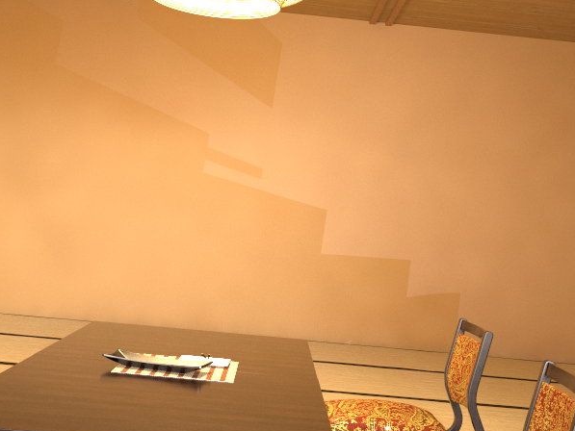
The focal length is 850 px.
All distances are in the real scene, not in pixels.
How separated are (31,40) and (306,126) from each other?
7.20 feet

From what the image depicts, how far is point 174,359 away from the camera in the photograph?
2.95 metres

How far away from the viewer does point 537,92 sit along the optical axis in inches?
261

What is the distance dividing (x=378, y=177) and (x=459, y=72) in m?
1.03

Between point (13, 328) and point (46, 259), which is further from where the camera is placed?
point (46, 259)

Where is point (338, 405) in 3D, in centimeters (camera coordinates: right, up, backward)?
(21, -79, -354)

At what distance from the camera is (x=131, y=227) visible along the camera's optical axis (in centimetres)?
657

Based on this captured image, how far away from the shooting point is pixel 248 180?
6.59m

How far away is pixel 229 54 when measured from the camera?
6589mm

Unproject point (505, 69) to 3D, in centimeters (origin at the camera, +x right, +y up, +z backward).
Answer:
(169, 113, -662)

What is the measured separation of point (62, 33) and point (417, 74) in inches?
108

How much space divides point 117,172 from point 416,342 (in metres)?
2.65

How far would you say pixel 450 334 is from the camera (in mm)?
6601

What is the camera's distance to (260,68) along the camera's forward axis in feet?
21.6

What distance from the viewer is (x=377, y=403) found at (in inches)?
142

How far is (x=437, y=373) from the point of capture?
555 cm

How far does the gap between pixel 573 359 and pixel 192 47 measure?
382cm

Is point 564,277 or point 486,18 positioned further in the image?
point 564,277

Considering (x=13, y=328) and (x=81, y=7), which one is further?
(x=81, y=7)

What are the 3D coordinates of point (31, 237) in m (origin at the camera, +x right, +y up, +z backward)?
(-1.95, -0.17, -6.56)

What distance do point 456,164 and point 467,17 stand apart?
3.67 ft
